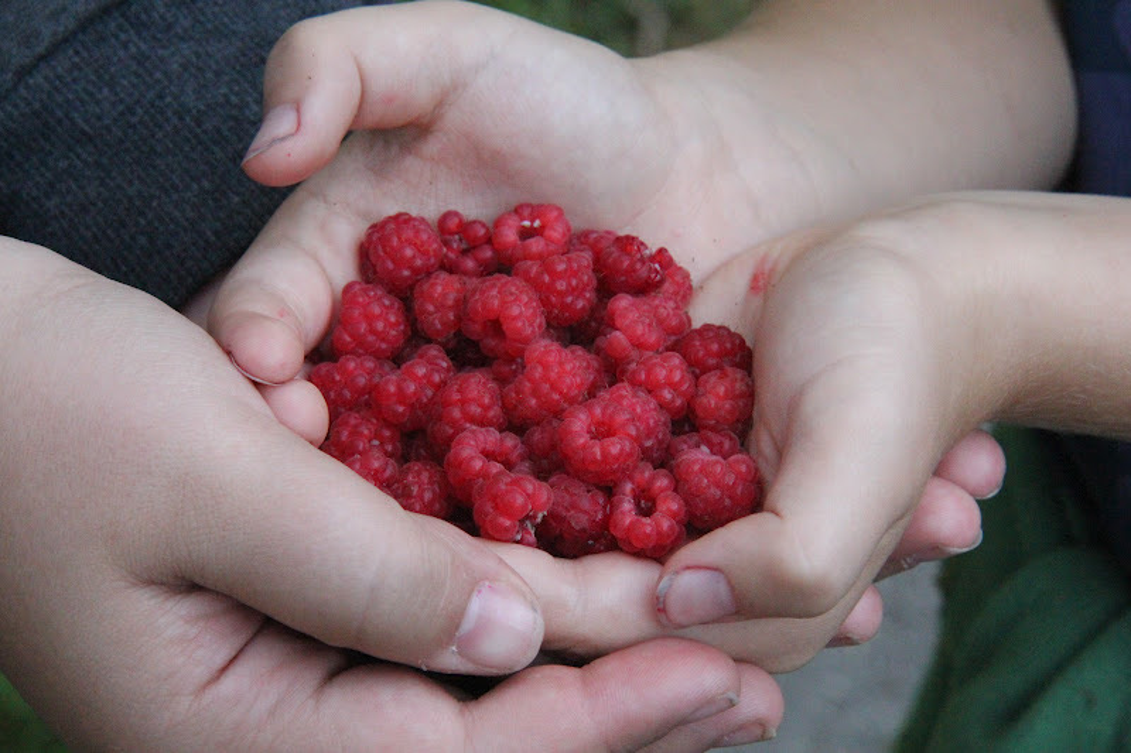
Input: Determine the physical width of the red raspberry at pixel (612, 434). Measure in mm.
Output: 16
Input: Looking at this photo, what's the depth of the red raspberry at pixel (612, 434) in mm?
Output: 316
